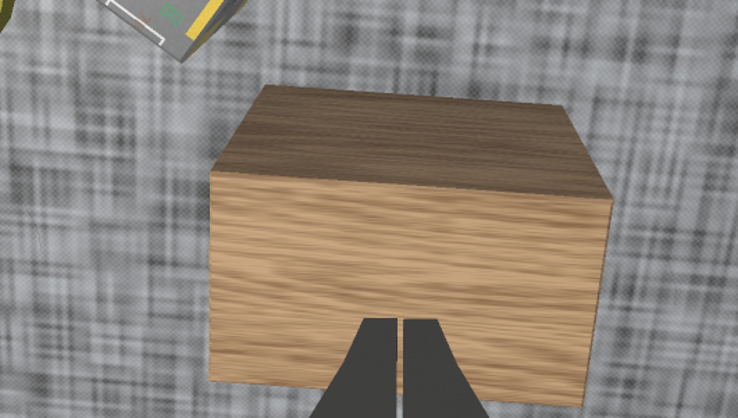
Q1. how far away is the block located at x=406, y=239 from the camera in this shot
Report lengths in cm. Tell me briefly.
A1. The block located at x=406, y=239 is at a depth of 23.9 cm.

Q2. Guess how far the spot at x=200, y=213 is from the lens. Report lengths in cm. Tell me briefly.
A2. The estimated depth of the spot at x=200, y=213 from the camera is 33.8 cm.

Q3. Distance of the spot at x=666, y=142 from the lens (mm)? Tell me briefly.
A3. The spot at x=666, y=142 sits 321 mm from the camera.

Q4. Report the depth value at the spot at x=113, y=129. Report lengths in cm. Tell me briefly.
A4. The spot at x=113, y=129 is at a depth of 32.9 cm.

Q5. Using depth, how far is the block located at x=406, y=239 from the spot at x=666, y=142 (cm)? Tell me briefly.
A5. distance from the block located at x=406, y=239 to the spot at x=666, y=142 is roughly 12.6 cm

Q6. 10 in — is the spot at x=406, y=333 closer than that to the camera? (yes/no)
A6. yes

